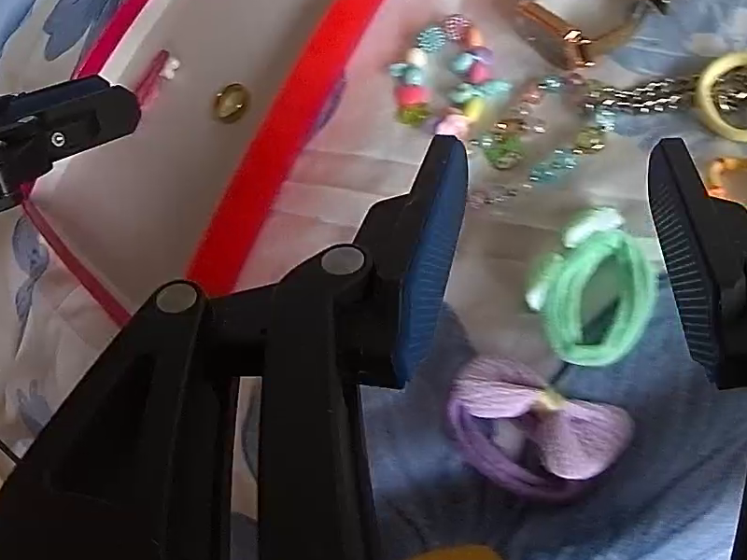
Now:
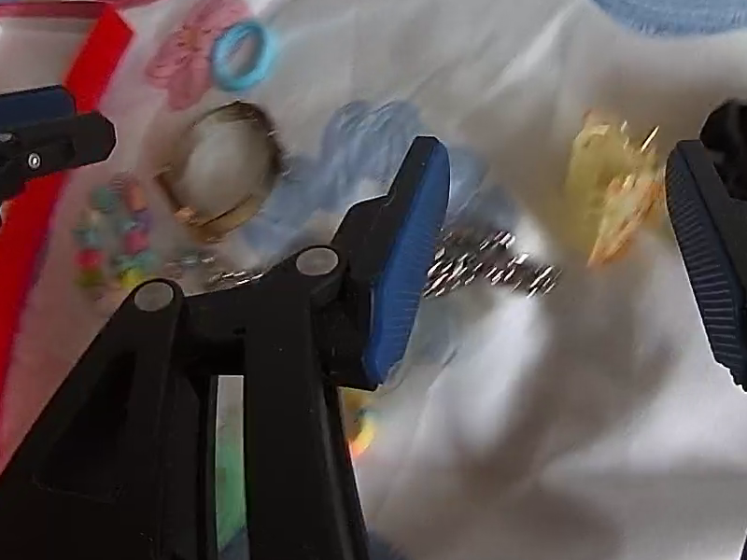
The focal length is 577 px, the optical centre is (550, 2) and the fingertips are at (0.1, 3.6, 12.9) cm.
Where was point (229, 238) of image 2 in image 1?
[598, 62]
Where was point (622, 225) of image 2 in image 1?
out of view
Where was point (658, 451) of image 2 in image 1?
out of view
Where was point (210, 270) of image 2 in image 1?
[578, 91]
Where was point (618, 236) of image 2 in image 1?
out of view
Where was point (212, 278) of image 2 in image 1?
[584, 97]
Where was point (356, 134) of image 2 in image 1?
out of view
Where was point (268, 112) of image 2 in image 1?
out of view
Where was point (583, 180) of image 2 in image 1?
out of view
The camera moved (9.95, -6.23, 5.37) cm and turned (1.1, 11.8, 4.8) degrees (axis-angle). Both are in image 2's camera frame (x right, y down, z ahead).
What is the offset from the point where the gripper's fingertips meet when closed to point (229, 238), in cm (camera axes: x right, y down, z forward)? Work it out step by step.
Same point in image 1: (598, 62)
Lens distortion: too large to triangulate
Estimated depth ≈ 18.6 cm
Right of the camera ≈ -12.6 cm
Down from the camera ≈ 9.2 cm
From the fingertips = (right, down, depth) - fingertips = (-12.6, 9.2, 18.6) - (0.1, 3.6, 12.9) = (-12.7, 5.6, 5.7) cm
Between the fingers? no
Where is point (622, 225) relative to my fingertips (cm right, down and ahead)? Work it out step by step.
Same point in image 1: out of view, so can't triangulate
Estimated depth ≈ 15.5 cm
Right of the camera ≈ 2.0 cm
Down from the camera ≈ 6.4 cm
From the fingertips = (right, down, depth) - fingertips = (2.0, 6.4, 15.5) - (0.1, 3.6, 12.9) = (1.9, 2.8, 2.6) cm
Between the fingers? no
